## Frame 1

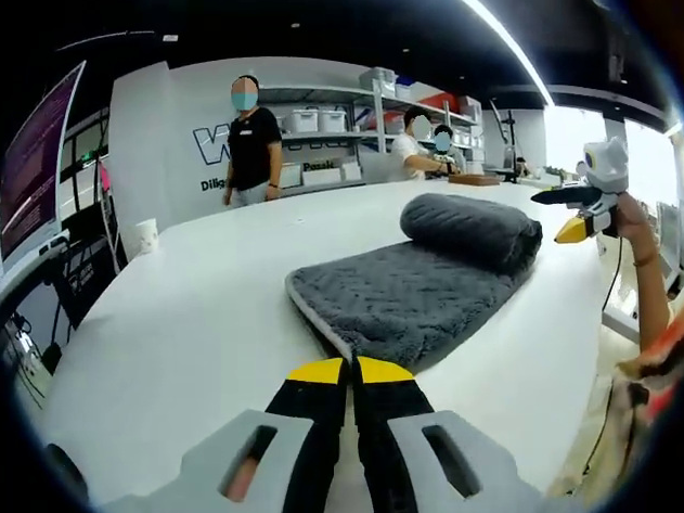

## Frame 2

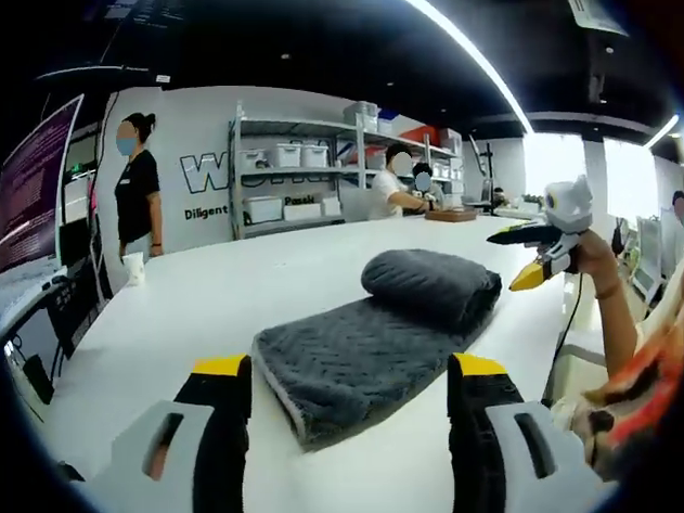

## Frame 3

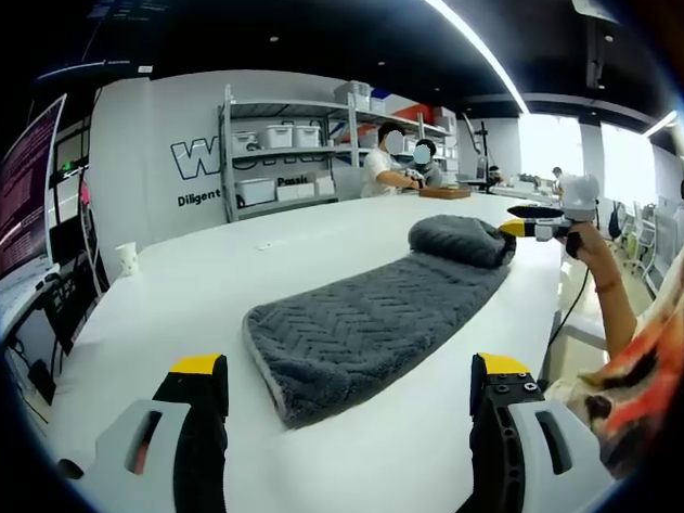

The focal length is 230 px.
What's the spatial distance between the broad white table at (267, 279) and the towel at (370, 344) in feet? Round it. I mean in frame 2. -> 1 ft
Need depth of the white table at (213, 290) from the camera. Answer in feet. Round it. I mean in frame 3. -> 1 ft
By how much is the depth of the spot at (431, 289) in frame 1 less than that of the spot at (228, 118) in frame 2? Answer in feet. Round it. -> 7 ft
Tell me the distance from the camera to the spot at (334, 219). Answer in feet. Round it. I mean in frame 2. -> 9 ft
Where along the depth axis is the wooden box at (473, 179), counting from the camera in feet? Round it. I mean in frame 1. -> 4 ft
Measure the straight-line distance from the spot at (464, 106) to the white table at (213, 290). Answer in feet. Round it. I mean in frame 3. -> 21 ft
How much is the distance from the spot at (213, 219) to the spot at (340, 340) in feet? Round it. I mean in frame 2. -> 9 ft
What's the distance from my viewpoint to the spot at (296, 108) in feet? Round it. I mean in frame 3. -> 8 ft
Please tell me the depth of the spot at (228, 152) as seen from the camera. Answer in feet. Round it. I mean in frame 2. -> 8 ft
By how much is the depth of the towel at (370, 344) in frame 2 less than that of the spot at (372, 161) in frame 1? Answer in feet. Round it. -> 6 ft
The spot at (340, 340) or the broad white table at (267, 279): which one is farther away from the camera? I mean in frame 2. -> the broad white table at (267, 279)
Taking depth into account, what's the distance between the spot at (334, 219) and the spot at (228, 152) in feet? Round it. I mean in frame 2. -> 5 ft
